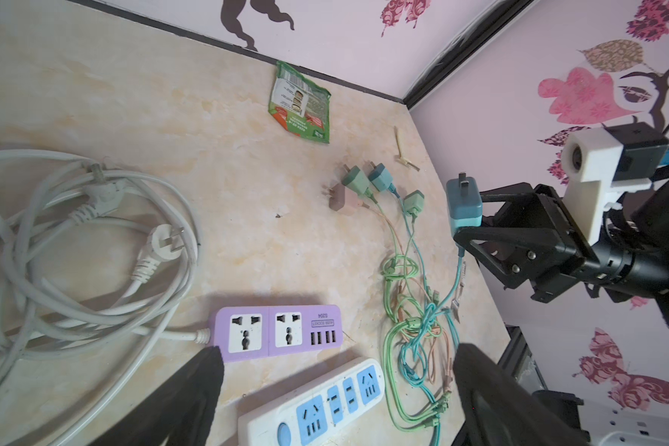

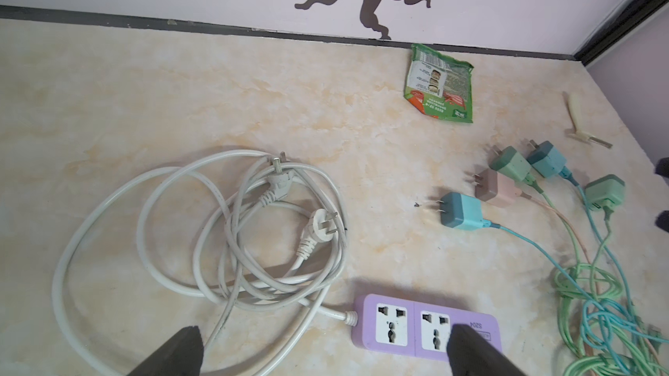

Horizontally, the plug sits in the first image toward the left.
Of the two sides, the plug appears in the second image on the right.
